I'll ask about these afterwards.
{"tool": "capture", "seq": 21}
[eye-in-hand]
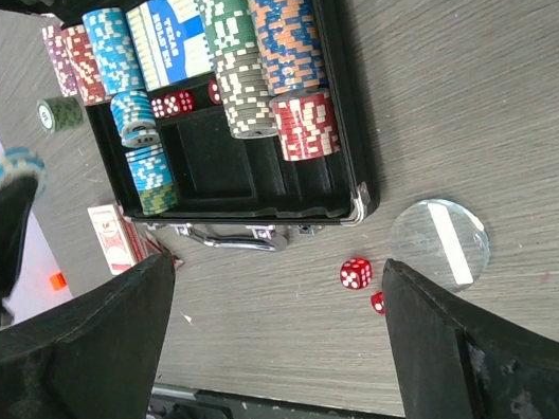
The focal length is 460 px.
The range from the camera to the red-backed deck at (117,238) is 22in.
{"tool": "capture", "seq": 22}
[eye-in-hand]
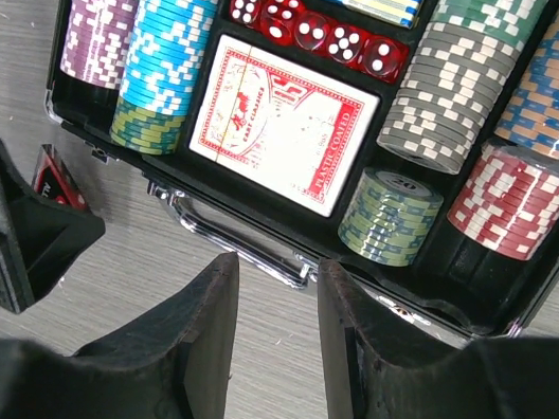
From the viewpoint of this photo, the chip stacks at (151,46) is 9in away.
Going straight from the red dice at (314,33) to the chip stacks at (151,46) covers 3in.
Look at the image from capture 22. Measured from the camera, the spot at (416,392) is 2in away.
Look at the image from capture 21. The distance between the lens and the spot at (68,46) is 16in.
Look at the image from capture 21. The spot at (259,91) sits 12in from the camera.
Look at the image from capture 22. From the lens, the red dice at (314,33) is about 9in away.
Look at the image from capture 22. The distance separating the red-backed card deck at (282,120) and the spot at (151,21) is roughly 3in.
